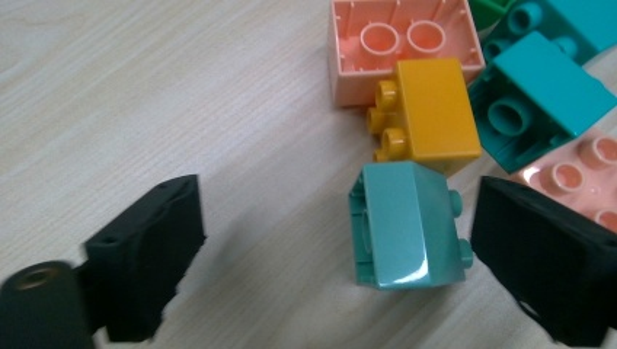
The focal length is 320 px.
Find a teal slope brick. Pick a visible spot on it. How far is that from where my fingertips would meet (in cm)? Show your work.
Where the fingertips would meet: at (335, 195), depth ≈ 11.4 cm
Teal slope brick: at (412, 255), depth ≈ 7.8 cm
Ahead = object depth - fingertip depth = 7.8 - 11.4 = -3.6 cm
Right of the fingertips ≈ 1.6 cm
Down from the fingertips ≈ 1.2 cm
Total distance = √(ahead² + right² + down²) = √((-3.6)² + 1.6² + 1.2²) = 4.1 cm
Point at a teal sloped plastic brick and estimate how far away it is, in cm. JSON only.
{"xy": [575, 22], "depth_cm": 9.7}
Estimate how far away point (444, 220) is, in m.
0.084
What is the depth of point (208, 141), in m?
0.120
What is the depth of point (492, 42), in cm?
12.0
